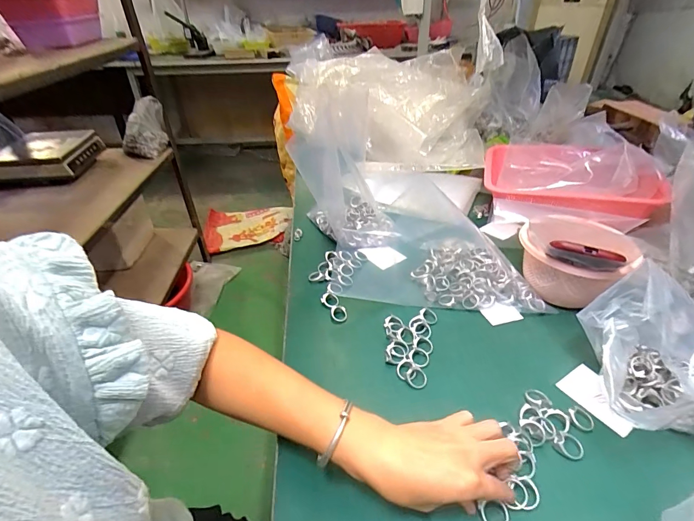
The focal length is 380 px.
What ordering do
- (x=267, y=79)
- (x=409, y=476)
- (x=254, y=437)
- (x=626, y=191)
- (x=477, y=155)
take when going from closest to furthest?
(x=409, y=476) → (x=626, y=191) → (x=477, y=155) → (x=254, y=437) → (x=267, y=79)

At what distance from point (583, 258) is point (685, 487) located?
241 millimetres

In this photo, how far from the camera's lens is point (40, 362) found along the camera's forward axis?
8.17 inches

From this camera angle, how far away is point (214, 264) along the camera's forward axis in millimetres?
1824

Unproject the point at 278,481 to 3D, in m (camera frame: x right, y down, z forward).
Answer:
(-0.063, 0.202, 0.344)

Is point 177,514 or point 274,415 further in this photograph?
point 177,514

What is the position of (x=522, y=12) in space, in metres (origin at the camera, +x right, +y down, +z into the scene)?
(0.579, -0.816, 1.239)

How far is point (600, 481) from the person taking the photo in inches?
13.69

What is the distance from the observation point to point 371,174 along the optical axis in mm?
833

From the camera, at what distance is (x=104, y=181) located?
4.477 feet

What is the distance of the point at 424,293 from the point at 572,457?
0.266 metres

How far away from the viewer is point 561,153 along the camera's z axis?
772mm

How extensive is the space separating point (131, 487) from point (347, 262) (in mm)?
428

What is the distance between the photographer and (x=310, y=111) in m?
1.015

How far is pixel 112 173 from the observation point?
56.47 inches

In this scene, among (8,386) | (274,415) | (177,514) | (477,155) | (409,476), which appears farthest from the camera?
(477,155)

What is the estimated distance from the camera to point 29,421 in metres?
0.187

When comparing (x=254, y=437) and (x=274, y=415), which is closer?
(x=274, y=415)

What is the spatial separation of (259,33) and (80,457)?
2.713m

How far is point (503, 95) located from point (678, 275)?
0.640 meters

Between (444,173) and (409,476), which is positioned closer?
(409,476)

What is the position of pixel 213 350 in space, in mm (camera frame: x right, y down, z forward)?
(-125, 84, 353)

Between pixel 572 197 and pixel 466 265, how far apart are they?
248 millimetres
